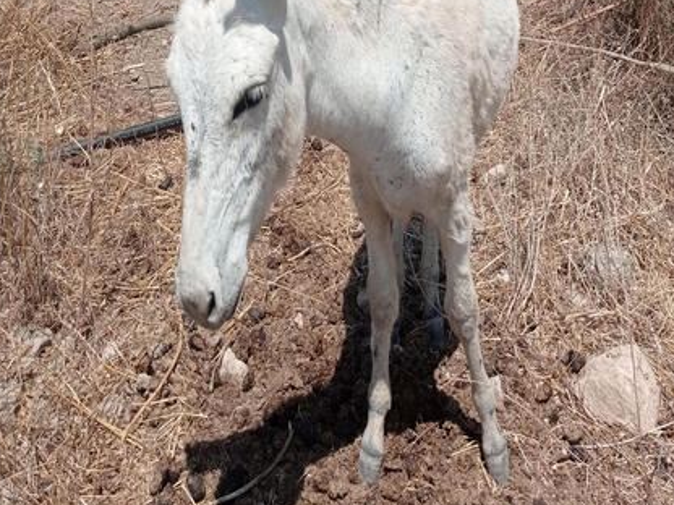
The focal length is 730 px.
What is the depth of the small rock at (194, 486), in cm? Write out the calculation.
Edges: (192, 473), (200, 501)
Actual size ≈ 9.6 cm
Apparent size = √((200 − 192)² + (501 − 473)²) = 29 px
Depth = focal length × actual size / apparent size = 730 × 9.6 / 29 = 241.7 cm
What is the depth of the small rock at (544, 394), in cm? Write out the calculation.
Edges: (543, 381), (543, 403)
Actual size ≈ 8.1 cm
Apparent size = 403 − 381 = 22 px
Depth = focal length × actual size / apparent size = 730 × 8.1 / 22 = 268.8 cm
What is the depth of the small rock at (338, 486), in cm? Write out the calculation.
Edges: (337, 476), (337, 499)
Actual size ≈ 7.7 cm
Apparent size = 499 − 476 = 23 px
Depth = focal length × actual size / apparent size = 730 × 7.7 / 23 = 244.4 cm
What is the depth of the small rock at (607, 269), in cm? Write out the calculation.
Edges: (582, 264), (634, 264)
Actual size ≈ 21.4 cm
Apparent size = 634 − 582 = 52 px
Depth = focal length × actual size / apparent size = 730 × 21.4 / 52 = 300.4 cm
